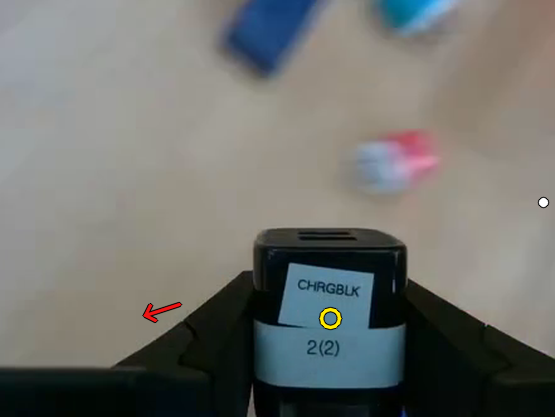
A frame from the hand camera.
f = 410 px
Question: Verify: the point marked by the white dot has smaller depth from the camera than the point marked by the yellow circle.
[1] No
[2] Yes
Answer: [1] No

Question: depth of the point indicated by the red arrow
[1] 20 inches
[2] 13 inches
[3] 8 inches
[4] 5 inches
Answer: [3] 8 inches

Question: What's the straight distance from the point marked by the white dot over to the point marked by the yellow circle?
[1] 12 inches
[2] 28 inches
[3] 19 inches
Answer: [1] 12 inches

